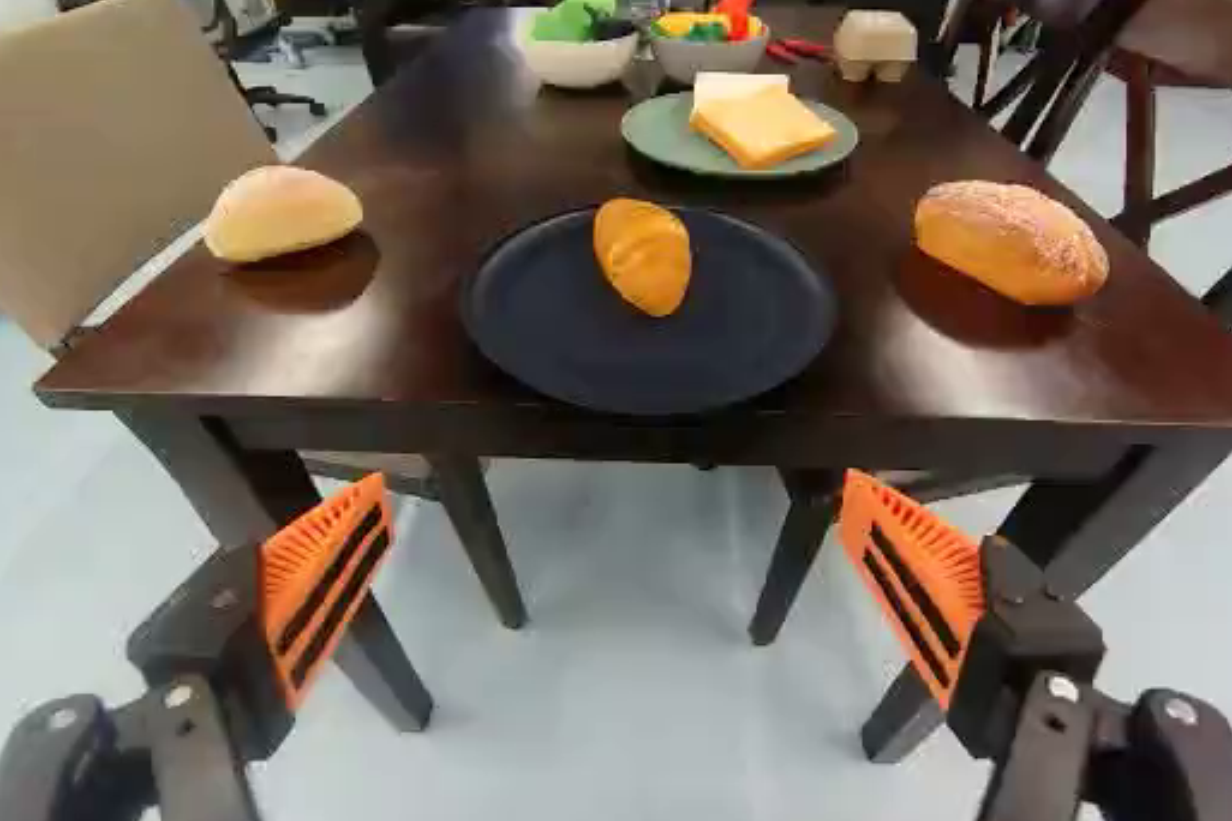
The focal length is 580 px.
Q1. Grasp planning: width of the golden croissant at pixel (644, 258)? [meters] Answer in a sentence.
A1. For the golden croissant at pixel (644, 258), the width is 0.065 meters.

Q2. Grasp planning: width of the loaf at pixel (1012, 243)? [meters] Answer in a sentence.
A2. For the loaf at pixel (1012, 243), the width is 0.073 meters.

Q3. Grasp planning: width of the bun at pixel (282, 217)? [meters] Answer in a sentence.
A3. For the bun at pixel (282, 217), the width is 0.067 meters.

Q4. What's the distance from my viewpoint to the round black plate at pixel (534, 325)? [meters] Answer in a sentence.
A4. Seen from the camera, the round black plate at pixel (534, 325) lies at a depth of 0.385 meters.

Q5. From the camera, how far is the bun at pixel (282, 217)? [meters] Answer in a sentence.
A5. Relative to the camera, the bun at pixel (282, 217) sits at a depth of 0.435 meters.

